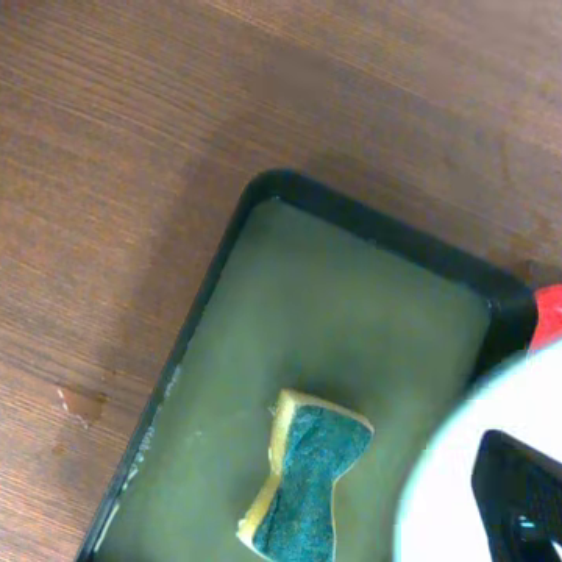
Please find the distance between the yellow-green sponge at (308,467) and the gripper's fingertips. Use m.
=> 0.211 meters
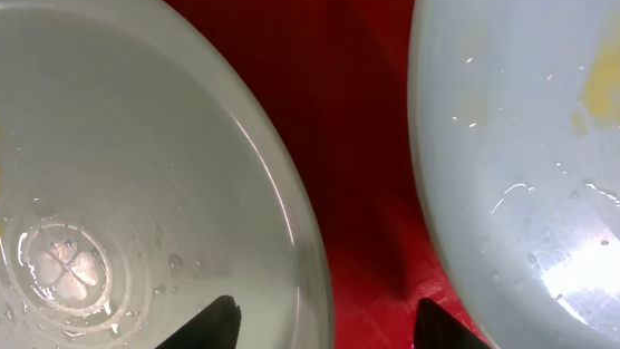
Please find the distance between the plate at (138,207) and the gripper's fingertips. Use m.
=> 0.065 meters
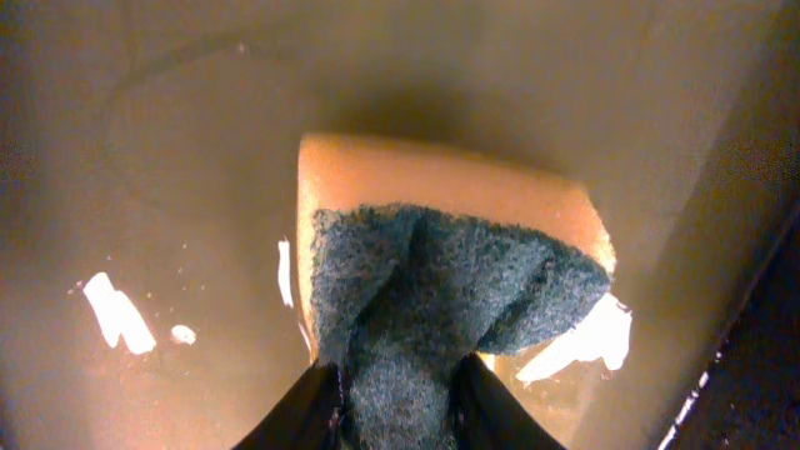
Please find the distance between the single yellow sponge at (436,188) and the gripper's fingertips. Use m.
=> 0.049 meters
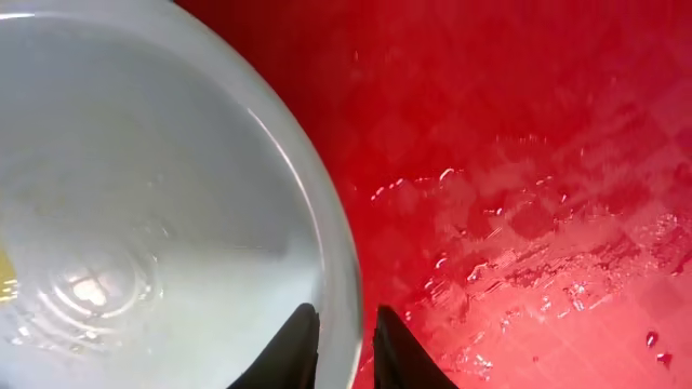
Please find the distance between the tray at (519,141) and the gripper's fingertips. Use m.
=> 0.073 meters
